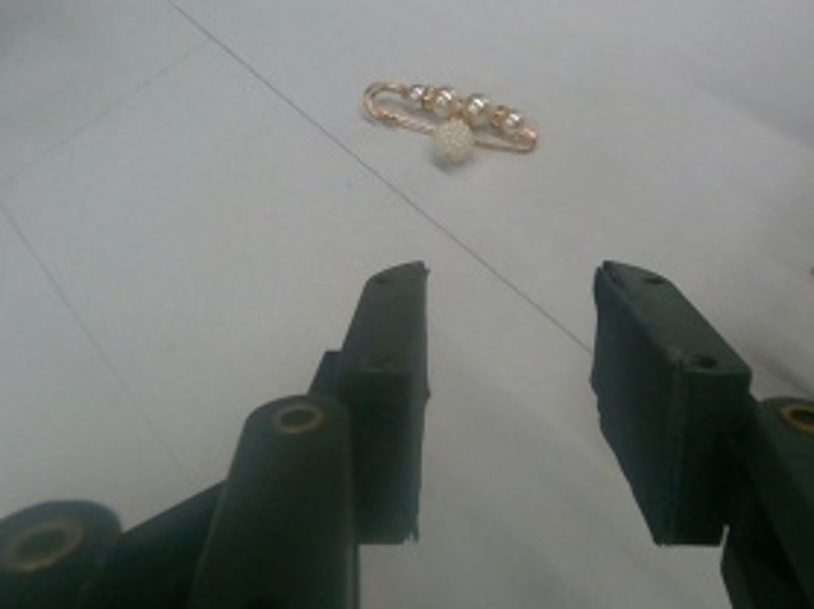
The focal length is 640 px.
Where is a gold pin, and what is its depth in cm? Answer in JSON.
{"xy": [467, 121], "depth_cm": 19.4}
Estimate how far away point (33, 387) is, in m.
0.174
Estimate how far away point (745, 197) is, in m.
0.171
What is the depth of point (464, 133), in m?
0.191
